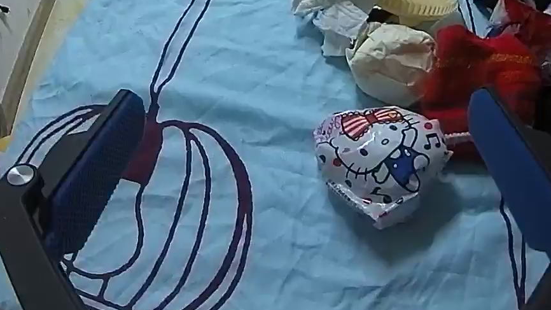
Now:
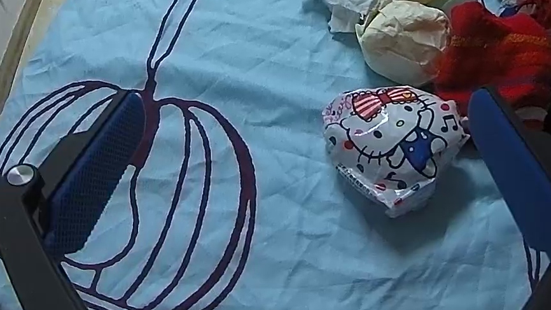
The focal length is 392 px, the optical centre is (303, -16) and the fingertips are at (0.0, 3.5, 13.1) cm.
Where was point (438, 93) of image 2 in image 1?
[423, 112]
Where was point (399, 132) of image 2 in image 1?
[384, 150]
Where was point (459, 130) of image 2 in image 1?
[441, 147]
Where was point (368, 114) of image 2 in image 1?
[355, 133]
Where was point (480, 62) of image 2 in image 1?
[464, 81]
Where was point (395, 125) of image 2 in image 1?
[380, 144]
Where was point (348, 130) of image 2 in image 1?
[337, 148]
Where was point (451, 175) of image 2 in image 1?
[437, 189]
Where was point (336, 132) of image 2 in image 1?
[326, 150]
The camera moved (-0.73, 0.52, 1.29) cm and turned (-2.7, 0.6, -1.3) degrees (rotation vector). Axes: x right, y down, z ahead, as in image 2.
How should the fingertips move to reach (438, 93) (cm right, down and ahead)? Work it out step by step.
In image 1: (423, 112)
Lens distortion: large, but it has little effect on this depth
With the camera's turn undone = (423, 112) rotated by (2.7, -0.6, 1.3) degrees = (414, 94)
Disparity in x = 414 − 438 = -24 px
Pixels from centre = 414 − 303 = 111 px
Depth = (focal length × move right − pixels from centre × move ahead) / disparity = (392 × (-0.73) − 111 × 1.29) / (-24) = (-286.16 − 143.19) / (-24) = -429.35 / (-24) = 17.9 cm
Right of the camera ≈ 6.6 cm
Down from the camera ≈ 5.4 cm
From the fingertips = (right, down, depth) − fingertips = (6.6, 5.4, 17.9) − (0.0, 3.5, 13.1) = (6.6, 1.9, 4.8) cm
Is that point where the fingertips would close? no
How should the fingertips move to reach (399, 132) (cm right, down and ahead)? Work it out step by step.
In image 1: (384, 150)
Lens distortion: large, but it has little effect on this depth
With the camera's turn undone = (384, 150) rotated by (2.7, -0.6, 1.3) degrees = (375, 130)
Disparity in x = 375 − 399 = -24 px
Pixels from centre = 375 − 303 = 72 px
Depth = (focal length × move right − pixels from centre × move ahead) / disparity = (392 × (-0.73) − 72 × 1.29) / (-24) = (-286.16 − 92.88) / (-24) = -379.04 / (-24) = 15.8 cm
Right of the camera ≈ 4.2 cm
Down from the camera ≈ 6.5 cm
From the fingertips = (right, down, depth) − fingertips = (4.2, 6.5, 15.8) − (0.0, 3.5, 13.1) = (4.2, 3.0, 2.7) cm
Is that point where the fingertips would close? no
